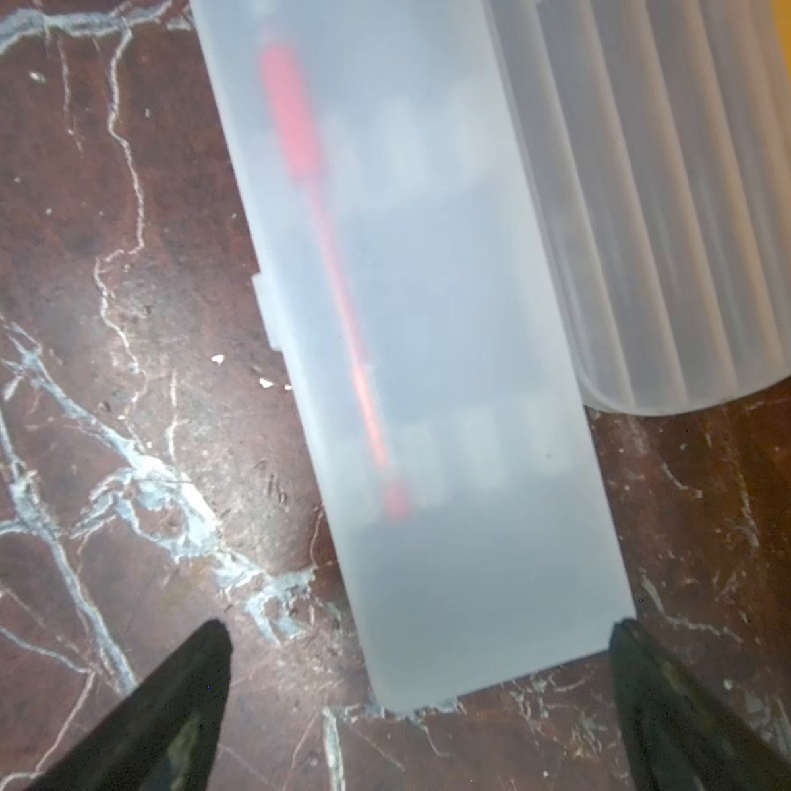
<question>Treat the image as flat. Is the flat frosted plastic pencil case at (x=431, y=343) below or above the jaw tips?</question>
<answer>The flat frosted plastic pencil case at (x=431, y=343) appears above the jaw tips in the image.</answer>
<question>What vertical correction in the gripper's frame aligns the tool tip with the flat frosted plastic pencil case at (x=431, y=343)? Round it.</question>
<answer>Shift 0.05 meters up.</answer>
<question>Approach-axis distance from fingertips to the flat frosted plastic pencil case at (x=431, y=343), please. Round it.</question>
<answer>About 0.04 meters, forward only.</answer>
